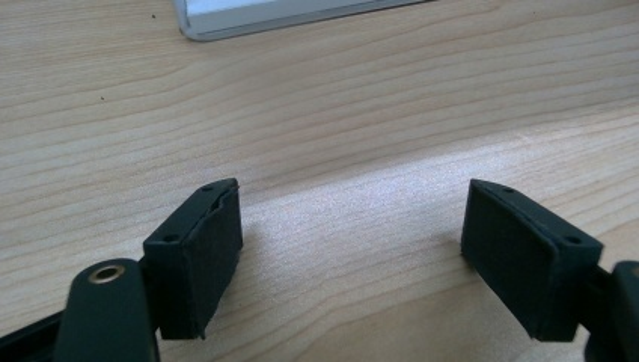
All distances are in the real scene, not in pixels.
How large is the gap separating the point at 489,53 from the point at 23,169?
0.643 feet

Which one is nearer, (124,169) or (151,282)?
(151,282)

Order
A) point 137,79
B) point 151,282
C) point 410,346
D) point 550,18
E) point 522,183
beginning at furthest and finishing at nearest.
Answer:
point 550,18 > point 137,79 > point 522,183 > point 410,346 > point 151,282

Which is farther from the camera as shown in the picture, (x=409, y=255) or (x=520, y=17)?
(x=520, y=17)

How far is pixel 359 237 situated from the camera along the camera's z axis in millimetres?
106

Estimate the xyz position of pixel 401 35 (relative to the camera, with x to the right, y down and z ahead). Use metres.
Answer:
(0.039, -0.069, 0.155)

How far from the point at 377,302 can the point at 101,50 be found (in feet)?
0.530

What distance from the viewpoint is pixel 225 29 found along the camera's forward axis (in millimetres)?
149

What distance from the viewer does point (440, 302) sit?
96mm

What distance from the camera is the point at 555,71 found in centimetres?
14.3

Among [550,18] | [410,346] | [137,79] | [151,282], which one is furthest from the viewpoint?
[550,18]

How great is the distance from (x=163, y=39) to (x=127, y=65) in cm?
2.1

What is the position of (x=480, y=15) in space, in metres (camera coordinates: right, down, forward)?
(0.080, -0.083, 0.163)

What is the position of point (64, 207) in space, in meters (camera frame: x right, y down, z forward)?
(-0.087, 0.009, 0.111)

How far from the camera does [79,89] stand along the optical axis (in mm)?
138

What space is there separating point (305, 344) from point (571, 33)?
183mm

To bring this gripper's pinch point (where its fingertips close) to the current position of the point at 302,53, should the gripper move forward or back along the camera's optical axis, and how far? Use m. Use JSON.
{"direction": "forward", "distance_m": 0.035}

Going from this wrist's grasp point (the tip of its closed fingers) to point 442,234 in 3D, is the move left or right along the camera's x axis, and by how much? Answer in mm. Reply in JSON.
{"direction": "right", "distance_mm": 30}

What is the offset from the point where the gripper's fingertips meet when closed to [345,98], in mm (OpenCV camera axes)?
(1, -41, 22)

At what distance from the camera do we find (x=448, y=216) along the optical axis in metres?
0.109

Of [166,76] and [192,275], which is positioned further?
[166,76]

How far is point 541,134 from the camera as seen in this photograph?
0.126 metres

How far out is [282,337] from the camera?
0.091 m

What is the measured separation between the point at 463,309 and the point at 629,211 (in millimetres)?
70

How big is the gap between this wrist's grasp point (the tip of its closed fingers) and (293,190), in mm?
19

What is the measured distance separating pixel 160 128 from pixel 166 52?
4.6cm

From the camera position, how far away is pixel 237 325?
0.305 feet
